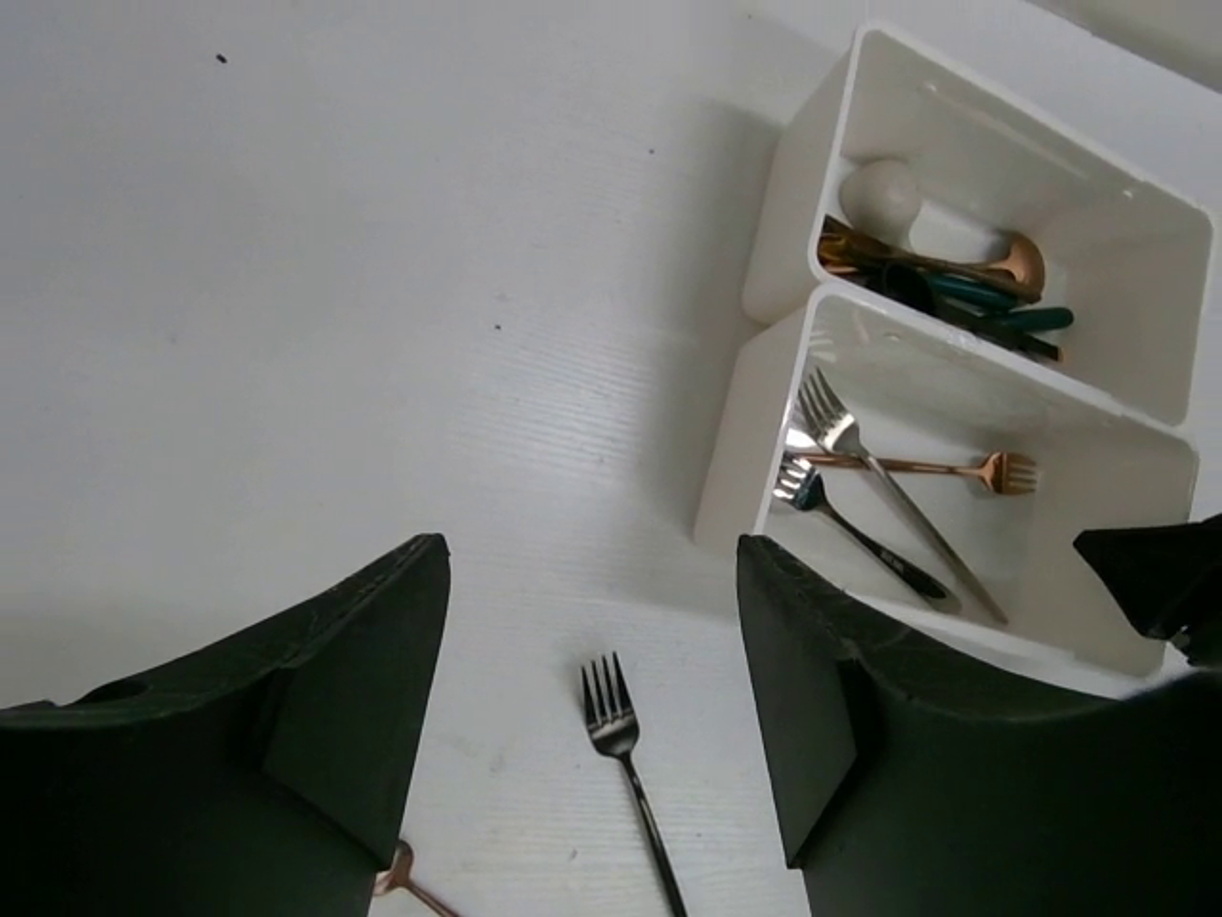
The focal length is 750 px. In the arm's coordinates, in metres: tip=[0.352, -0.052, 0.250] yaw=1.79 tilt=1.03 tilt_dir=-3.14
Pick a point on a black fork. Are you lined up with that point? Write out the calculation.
Black fork: pixel (621, 734)
Going straight down, the gripper lands at: (449, 547)
Error right in the image ≈ 0.090 m
Error up in the image ≈ -0.098 m
Image right, in the arm's axes = (cos(yaw), sin(yaw)) = (cos(1.79), sin(1.79)) = (-0.217, 0.976)
Image up, in the arm's axes = (-sin(yaw), cos(yaw)) = (-0.976, -0.217)
Move = error right × image right + error up × image up = 0.090 × (-0.217, 0.976) + (-0.098) × (-0.976, -0.217) = (0.076, 0.109) m
New position = tip + move = (0.352, -0.052) + (0.076, 0.109) = (0.428, 0.057) m
Distance to move = √(0.076² + 0.109²) = 0.133 m
Lined up (within 0.02 m)? 0.133 ≥ 0.02, so no
